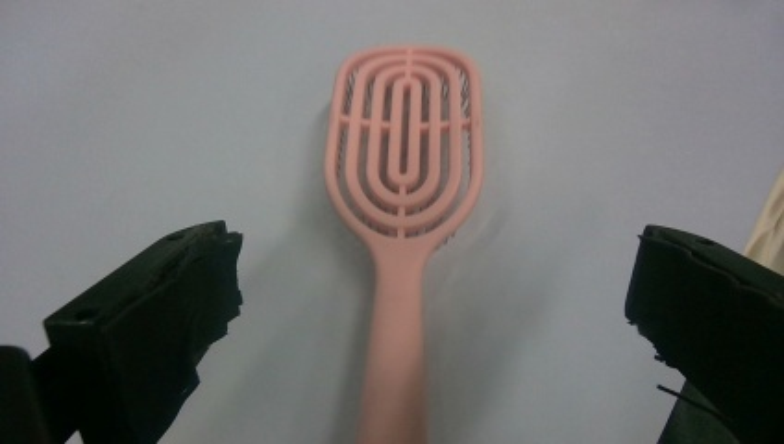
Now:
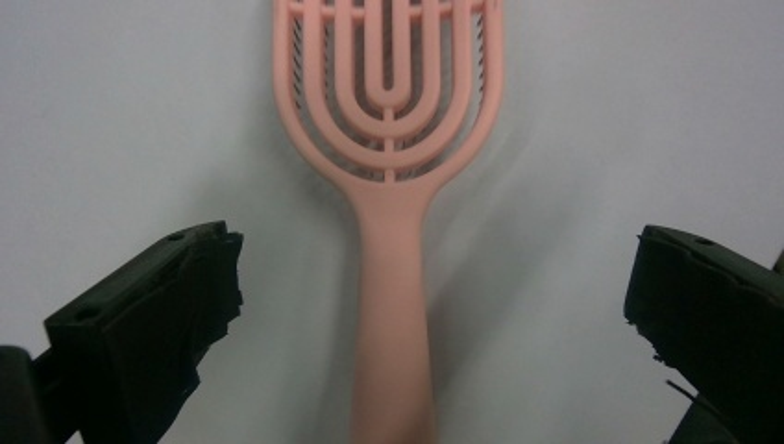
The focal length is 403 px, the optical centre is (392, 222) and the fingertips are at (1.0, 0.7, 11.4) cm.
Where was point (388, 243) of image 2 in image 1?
[397, 282]
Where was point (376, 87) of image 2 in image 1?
[395, 172]
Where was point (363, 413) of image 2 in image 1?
[366, 412]
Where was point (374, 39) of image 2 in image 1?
[395, 142]
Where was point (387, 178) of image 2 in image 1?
[399, 235]
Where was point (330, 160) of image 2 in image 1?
[359, 220]
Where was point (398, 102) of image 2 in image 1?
[409, 182]
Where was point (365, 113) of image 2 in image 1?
[385, 188]
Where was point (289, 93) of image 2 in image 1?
[335, 171]
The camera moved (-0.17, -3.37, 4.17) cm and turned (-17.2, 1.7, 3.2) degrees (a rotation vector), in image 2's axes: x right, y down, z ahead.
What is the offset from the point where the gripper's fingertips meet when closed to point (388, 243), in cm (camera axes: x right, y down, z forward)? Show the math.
In image 1: (397, 282)
Lens distortion: small
Corrected for the turn = (397, 282) rotated by (17.2, -1.7, -3.2) degrees = (385, 160)
Parallax in y = 160 - 243 = -83 px
Pixels from centre = 160 - 222 = -62 px
Depth = (focal length * move down - pixels from centre * move ahead) / parallax = (403 * (-3.37) - (-62) * 4.17) / (-83) = (-1358.11 - (-258.54)) / (-83) = -1099.57 / (-83) = 13.2 cm
Right of the camera = (x - centre x) * depth / focal length = (388 - 392) * 13.2 / 403 = -0.1 cm
Down from the camera = (y - centre y) * depth / focal length = (243 - 222) * 13.2 / 403 = 0.7 cm
Offset = (right, down, depth) - fingertips = (-0.1, 0.7, 13.2) - (1.0, 0.7, 11.4) = (-1.1, 0.0, 1.8) cm
Is that point where the fingertips would close? no
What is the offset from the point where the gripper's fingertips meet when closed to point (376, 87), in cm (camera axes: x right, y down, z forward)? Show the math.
In image 1: (395, 172)
Lens distortion: small
Corrected for the turn = (395, 172) rotated by (17.2, -1.7, -3.2) degrees = (376, 41)
Parallax in y = 41 - 87 = -46 px
Pixels from centre = 41 - 222 = -181 px
Depth = (focal length * move down - pixels from centre * move ahead) / parallax = (403 * (-3.37) - (-181) * 4.17) / (-46) = (-1358.11 - (-754.77)) / (-46) = -603.34 / (-46) = 13.1 cm
Right of the camera = (x - centre x) * depth / focal length = (376 - 392) * 13.1 / 403 = -0.5 cm
Down from the camera = (y - centre y) * depth / focal length = (87 - 222) * 13.1 / 403 = -4.4 cm
Offset = (right, down, depth) - fingertips = (-0.5, -4.4, 13.1) - (1.0, 0.7, 11.4) = (-1.5, -5.1, 1.7) cm
Is that point where the fingertips would close? no
